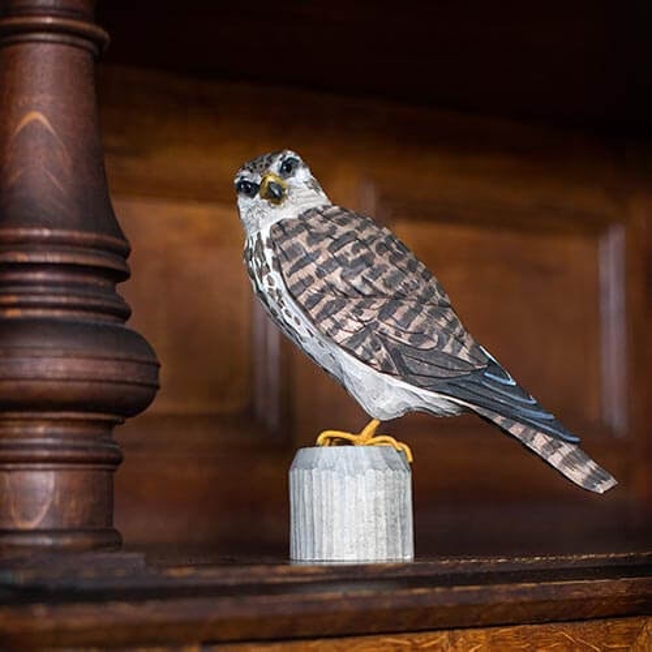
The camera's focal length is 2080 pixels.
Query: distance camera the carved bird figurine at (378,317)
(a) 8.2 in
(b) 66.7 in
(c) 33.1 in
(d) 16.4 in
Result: c
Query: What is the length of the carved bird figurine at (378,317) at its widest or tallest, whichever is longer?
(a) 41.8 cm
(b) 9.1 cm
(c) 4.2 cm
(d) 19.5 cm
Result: d
